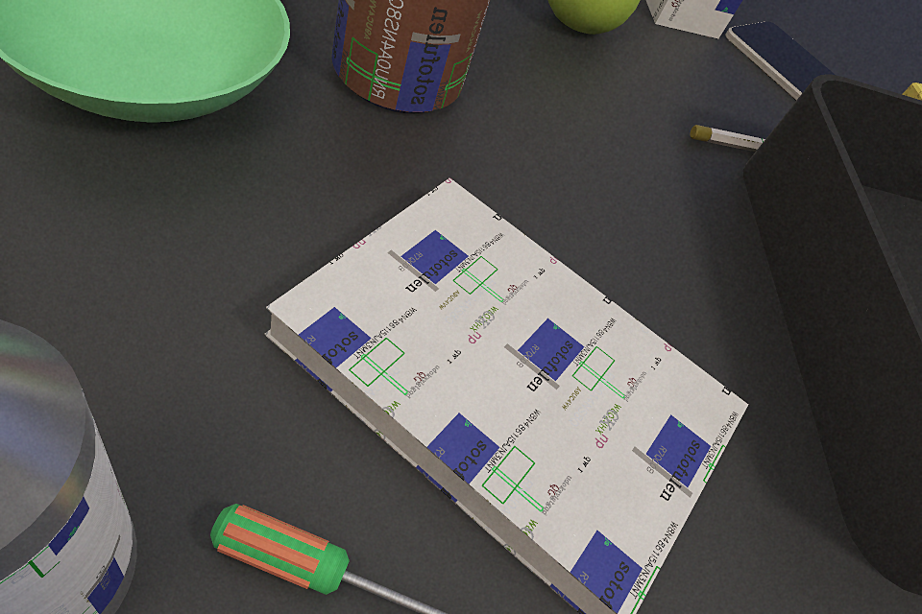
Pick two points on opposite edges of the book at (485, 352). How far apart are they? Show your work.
Actual size ~ 19.5 cm
Opposite edges: (359, 241), (682, 525)
Size in the image = sqrt((682 - 359)**2 + (525 - 241)**2) = 430 px
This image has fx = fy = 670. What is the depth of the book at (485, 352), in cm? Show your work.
Distance from the camera = focal length * actual size / size in the image = 670 * 19.5 / 430 = 30.4 cm
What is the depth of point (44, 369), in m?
0.158
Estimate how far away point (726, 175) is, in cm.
48.4
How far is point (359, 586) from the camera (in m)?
0.248
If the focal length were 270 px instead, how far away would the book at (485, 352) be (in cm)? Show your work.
Distance from the camera = focal length * actual size / size in the image = 270 * 19.5 / 430 = 12.2 cm
